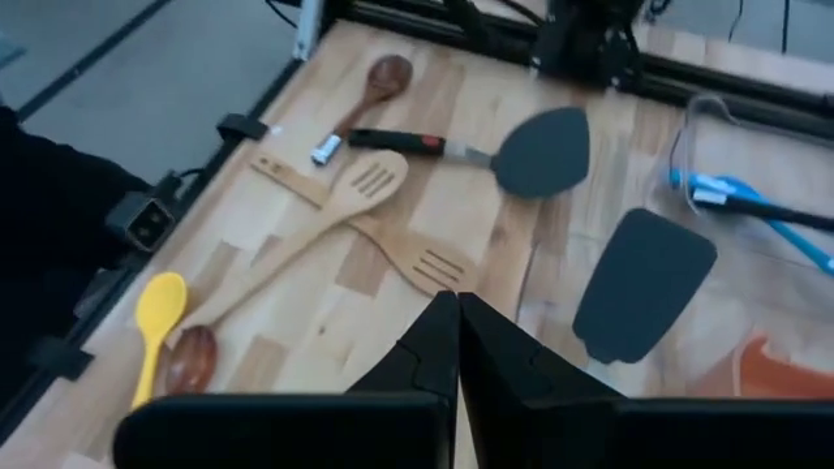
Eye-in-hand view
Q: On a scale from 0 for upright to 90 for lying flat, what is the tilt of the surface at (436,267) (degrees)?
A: 89
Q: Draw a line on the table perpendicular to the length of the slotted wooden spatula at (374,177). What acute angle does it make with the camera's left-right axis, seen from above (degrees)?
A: 37
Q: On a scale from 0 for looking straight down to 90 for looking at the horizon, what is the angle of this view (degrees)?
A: 31
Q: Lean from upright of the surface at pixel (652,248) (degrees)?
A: 52
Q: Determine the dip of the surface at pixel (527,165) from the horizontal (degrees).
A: 35
